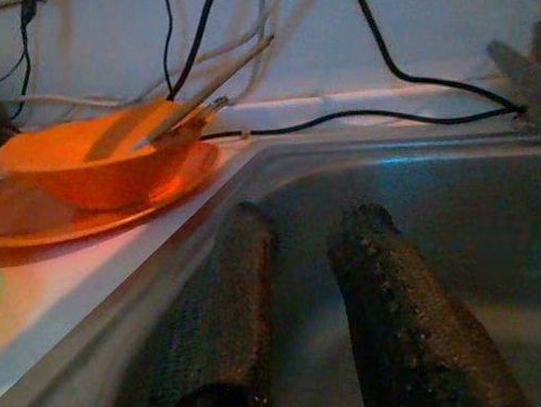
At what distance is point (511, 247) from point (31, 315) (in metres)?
0.38

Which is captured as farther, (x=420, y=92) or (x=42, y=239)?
(x=420, y=92)

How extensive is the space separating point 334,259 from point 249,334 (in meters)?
0.04

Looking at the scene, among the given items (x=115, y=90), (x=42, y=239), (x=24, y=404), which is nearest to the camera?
(x=24, y=404)

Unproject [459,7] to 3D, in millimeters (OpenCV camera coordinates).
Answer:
(175, -181, 391)

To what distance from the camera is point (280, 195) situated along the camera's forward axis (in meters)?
0.37

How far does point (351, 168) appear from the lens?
15.49 inches

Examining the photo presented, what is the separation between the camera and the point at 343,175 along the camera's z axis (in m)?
0.39

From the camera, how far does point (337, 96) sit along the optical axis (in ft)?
1.55

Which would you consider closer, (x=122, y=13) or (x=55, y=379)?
(x=55, y=379)

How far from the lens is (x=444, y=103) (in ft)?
1.40

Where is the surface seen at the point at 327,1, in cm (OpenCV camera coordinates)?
(5.7, -20.3, 42.8)

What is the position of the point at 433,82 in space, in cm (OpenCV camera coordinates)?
(14.9, -11.1, 39.1)

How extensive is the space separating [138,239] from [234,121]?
23.5cm

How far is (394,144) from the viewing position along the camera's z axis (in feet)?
1.31

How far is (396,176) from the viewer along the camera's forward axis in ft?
1.27

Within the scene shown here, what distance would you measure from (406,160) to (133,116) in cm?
28.0

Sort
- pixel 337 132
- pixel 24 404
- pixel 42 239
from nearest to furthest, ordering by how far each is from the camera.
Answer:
pixel 24 404 < pixel 42 239 < pixel 337 132

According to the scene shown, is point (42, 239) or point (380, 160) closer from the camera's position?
point (42, 239)

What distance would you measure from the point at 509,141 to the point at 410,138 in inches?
3.26

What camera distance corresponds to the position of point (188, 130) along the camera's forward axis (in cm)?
32.6

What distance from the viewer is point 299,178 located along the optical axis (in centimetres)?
38.7

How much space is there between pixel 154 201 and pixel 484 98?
323 mm
